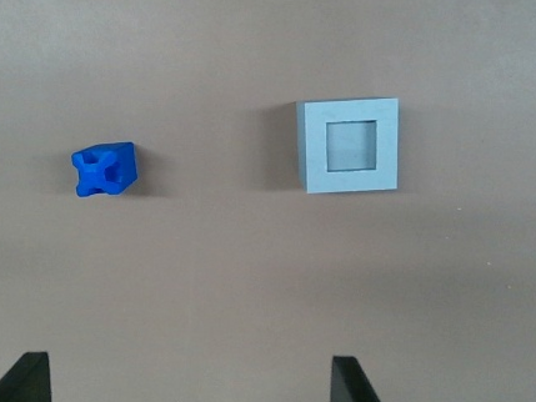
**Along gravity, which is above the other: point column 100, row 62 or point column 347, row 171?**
point column 347, row 171

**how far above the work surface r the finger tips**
roughly 41cm

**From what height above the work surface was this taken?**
roughly 55cm

